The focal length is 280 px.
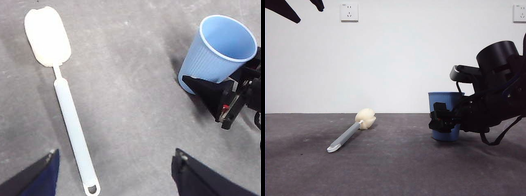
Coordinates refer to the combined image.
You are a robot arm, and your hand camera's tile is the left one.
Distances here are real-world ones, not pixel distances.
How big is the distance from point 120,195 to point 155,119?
126 mm

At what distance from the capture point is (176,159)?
116mm

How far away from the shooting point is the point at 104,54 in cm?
46.4

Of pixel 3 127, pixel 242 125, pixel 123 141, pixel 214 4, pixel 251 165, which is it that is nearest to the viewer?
pixel 3 127

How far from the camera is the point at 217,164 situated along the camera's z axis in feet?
1.359

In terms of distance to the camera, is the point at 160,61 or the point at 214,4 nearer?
the point at 160,61

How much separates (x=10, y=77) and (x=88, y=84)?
0.114 metres

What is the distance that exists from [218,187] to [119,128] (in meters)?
0.318

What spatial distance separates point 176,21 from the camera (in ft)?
1.790

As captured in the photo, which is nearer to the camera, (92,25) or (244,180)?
(244,180)

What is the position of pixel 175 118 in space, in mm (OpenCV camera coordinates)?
(69, 33, 435)

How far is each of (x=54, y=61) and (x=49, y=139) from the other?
115 mm

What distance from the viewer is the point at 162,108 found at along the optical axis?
43.9cm

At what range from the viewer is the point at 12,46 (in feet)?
1.397

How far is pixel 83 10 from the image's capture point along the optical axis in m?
0.501

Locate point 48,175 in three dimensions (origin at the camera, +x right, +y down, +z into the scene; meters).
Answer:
(-0.030, 0.028, 0.100)

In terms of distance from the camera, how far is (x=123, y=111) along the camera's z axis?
1.373ft
